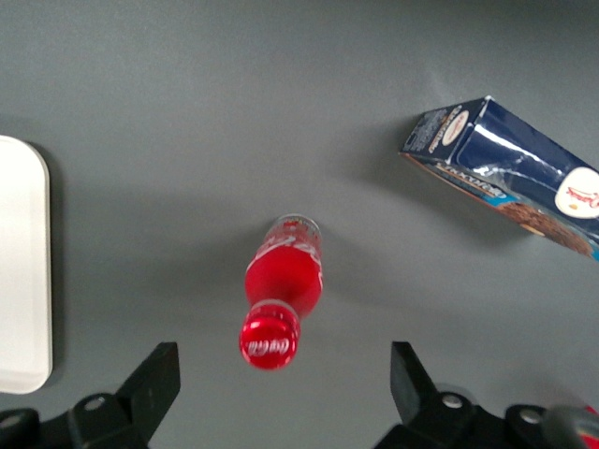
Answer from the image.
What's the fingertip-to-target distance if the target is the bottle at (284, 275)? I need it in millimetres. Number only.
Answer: 65
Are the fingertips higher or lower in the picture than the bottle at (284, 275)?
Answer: lower
